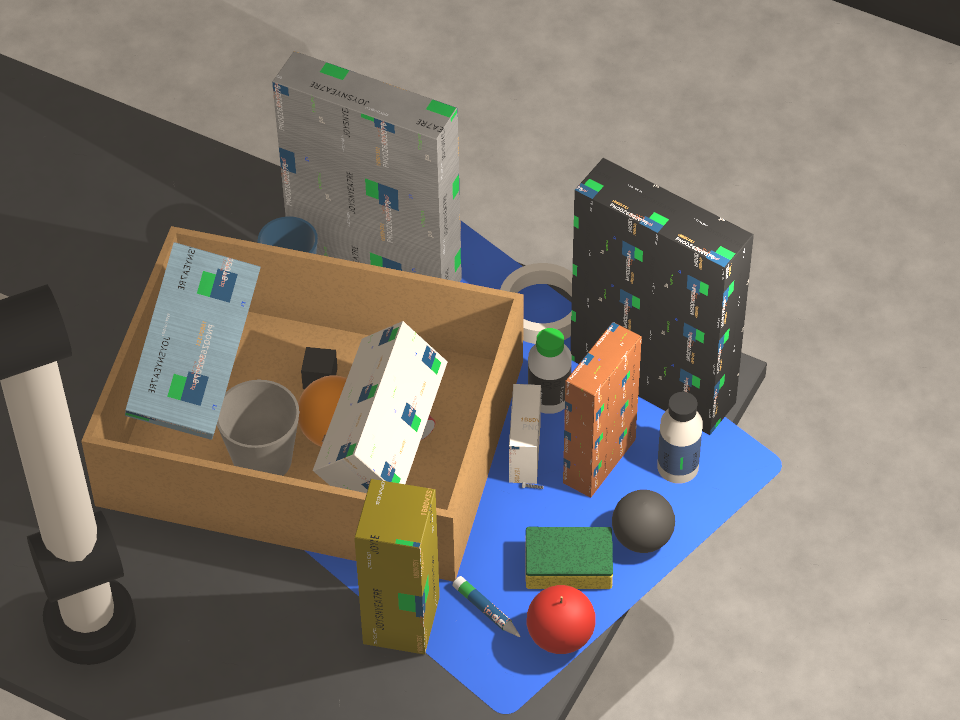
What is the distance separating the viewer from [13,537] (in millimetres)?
3015

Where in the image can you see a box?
(381,410)

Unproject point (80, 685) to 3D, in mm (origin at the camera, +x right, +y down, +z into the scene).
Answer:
(-410, 334, 2903)

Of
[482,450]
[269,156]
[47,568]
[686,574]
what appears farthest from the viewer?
[269,156]

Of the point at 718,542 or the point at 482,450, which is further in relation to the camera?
the point at 718,542

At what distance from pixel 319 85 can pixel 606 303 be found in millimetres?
385

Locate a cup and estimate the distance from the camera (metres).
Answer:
[259,425], 3.070 metres

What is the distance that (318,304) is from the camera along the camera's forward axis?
10.328 feet

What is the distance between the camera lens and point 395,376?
298.6 cm

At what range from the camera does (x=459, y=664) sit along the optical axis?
2.914 m

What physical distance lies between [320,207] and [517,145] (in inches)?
43.45

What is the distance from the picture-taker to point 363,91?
300.4 centimetres

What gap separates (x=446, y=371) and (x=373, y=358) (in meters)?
0.148

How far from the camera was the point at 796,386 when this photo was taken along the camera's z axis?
3.942m

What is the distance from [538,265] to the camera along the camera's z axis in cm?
320.2

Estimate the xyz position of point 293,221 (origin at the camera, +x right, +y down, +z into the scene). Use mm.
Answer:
(-209, -155, 3172)

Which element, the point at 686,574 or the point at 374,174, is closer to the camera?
the point at 374,174

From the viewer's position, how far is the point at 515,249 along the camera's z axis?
4.096 m

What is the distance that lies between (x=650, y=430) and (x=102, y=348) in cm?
62.1
